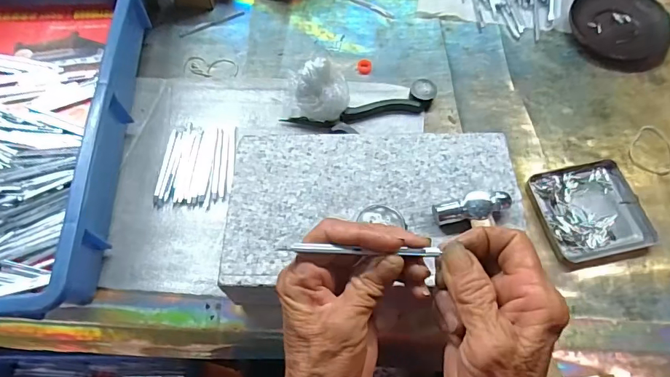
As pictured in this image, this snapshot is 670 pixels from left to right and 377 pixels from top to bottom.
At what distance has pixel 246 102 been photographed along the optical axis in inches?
19.91

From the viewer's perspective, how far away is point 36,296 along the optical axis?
1.101 ft

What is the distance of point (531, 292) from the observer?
0.213m

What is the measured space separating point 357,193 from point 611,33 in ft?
1.415

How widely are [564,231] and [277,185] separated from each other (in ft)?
0.941

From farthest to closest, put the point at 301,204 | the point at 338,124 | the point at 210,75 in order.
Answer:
1. the point at 210,75
2. the point at 338,124
3. the point at 301,204

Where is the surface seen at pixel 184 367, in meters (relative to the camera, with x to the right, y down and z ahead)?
(-0.206, 0.244, 0.580)

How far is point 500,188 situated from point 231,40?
0.395m

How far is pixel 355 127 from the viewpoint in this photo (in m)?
0.487

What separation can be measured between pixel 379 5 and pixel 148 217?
408mm

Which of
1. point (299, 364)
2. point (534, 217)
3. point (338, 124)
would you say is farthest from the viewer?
point (338, 124)

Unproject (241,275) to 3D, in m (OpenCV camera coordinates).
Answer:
(-0.073, 0.068, 0.332)

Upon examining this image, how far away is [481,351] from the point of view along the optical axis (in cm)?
19.9

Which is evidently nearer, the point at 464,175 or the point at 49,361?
the point at 464,175

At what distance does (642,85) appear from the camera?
0.512 metres

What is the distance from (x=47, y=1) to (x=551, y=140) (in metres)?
0.654

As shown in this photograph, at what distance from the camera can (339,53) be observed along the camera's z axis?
0.545 m

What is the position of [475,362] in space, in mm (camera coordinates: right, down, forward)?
(66, 82, 200)

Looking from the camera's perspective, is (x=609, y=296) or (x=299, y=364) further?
(x=609, y=296)

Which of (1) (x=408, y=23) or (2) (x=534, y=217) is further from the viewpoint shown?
(1) (x=408, y=23)

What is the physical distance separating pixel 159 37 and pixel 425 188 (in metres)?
0.421

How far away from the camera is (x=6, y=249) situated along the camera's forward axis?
0.415m

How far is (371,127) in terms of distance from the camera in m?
0.487
